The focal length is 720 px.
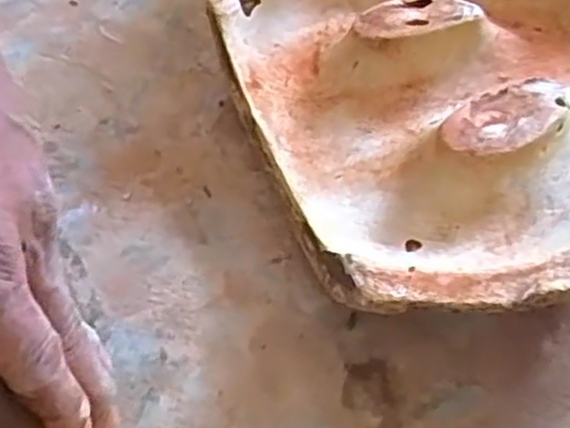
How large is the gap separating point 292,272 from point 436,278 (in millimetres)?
104

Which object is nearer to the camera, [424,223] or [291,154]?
[424,223]

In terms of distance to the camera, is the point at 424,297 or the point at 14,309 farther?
the point at 424,297

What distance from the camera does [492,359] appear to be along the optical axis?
0.353 metres

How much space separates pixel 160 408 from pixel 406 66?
0.228 m

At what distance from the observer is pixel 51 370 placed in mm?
234

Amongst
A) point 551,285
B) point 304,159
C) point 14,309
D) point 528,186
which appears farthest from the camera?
point 304,159

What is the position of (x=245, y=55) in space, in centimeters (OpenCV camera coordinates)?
(-2.4, -9.5, 42.7)

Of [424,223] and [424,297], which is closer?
[424,297]

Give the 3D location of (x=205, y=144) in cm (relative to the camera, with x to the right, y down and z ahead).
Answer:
(-4.9, -4.3, 44.0)

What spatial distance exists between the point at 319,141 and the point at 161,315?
0.128 meters

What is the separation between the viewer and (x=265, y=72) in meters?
0.427

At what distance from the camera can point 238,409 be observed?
13.85 inches

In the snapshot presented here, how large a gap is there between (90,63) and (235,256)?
0.607ft

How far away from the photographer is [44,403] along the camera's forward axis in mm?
237

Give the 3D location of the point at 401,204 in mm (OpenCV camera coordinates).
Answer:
(60, -5, 365)

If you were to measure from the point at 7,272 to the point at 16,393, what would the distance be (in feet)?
0.151

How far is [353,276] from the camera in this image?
0.308m

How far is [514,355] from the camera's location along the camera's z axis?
0.353 m

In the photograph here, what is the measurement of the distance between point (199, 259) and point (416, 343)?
0.126 m

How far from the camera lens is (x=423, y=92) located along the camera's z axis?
0.407 m

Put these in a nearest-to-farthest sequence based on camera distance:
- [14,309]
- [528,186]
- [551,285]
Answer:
[14,309] → [551,285] → [528,186]

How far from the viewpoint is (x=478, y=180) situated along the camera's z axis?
0.347 metres
